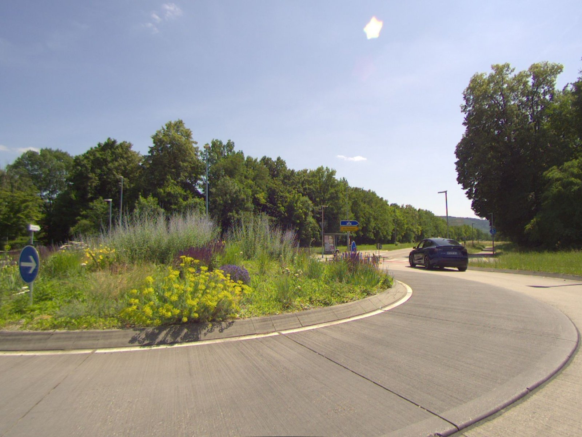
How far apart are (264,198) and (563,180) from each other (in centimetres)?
3947

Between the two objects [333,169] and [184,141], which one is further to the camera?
[333,169]

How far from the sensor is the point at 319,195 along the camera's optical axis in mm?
72468

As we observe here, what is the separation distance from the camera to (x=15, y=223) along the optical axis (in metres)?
55.9

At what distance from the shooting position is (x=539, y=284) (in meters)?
11.1

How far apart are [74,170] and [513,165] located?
191 feet

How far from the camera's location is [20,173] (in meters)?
57.1

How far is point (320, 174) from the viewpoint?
69091 mm

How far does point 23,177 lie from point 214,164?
99.5 feet

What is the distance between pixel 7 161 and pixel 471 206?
70.2 m

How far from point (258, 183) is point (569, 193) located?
125 feet

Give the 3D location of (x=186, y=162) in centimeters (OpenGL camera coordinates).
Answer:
(-1491, 760, -5085)

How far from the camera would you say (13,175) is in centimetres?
5464

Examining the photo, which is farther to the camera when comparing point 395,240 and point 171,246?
point 395,240

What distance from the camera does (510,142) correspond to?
47.2 meters

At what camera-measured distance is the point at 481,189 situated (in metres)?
42.7

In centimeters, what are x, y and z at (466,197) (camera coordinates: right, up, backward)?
(2220, 258, -4562)

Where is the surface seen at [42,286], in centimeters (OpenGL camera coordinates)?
(-445, -118, -637)

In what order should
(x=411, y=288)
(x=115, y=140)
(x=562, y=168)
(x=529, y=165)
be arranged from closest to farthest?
(x=411, y=288) < (x=562, y=168) < (x=529, y=165) < (x=115, y=140)

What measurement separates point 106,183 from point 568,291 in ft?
184

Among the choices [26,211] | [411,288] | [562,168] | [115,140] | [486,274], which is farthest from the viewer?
[115,140]

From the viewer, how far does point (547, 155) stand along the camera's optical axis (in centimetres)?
3927

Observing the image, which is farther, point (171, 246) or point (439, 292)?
point (171, 246)
